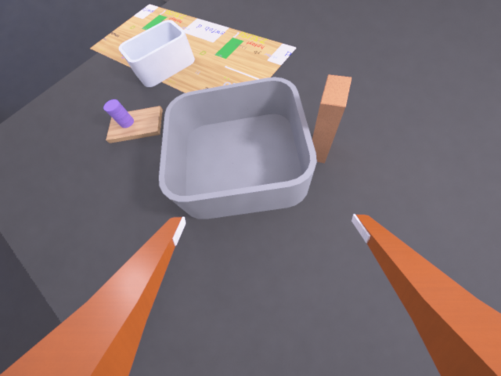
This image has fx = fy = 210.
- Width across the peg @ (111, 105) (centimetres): 3
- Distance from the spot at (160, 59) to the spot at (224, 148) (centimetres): 25
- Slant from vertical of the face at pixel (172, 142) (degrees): 0
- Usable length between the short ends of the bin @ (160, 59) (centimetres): 12
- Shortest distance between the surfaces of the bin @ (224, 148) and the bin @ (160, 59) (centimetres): 17
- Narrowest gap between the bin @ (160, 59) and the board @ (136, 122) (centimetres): 7
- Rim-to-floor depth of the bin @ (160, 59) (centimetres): 5
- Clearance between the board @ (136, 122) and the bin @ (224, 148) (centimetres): 5
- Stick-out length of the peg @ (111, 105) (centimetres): 4
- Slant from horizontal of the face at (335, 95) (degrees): 0
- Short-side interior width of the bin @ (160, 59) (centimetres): 7
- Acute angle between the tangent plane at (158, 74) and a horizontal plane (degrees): 90
